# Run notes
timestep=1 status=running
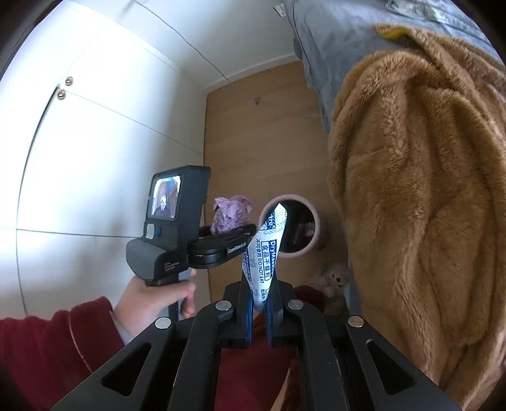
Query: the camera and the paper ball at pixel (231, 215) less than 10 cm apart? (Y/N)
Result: N
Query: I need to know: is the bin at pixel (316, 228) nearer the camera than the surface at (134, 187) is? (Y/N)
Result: Y
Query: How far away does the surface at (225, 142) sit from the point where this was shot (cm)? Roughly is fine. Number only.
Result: 94
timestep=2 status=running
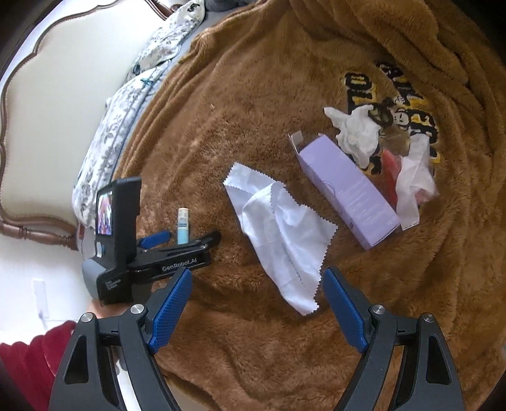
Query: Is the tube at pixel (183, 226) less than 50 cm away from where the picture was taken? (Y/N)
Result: Y
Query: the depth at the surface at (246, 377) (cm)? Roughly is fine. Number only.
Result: 16
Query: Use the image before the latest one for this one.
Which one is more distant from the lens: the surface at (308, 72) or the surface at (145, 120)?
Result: surface at (145, 120)
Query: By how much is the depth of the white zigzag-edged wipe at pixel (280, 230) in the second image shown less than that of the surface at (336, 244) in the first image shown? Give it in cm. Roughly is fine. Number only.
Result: 50
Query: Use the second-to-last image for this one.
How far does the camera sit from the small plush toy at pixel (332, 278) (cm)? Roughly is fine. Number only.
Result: 61
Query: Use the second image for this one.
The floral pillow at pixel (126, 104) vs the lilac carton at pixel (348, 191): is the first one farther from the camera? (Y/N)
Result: Y
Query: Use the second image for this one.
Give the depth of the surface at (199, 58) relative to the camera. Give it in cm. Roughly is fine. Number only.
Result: 35
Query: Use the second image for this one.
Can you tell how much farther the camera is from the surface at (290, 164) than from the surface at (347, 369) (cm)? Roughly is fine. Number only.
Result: 10
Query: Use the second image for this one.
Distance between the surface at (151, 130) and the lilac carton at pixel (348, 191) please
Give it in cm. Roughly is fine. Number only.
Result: 42
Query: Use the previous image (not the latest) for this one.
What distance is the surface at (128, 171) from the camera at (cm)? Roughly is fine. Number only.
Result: 57
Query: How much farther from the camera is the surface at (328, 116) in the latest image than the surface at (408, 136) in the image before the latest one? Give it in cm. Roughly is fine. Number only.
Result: 7
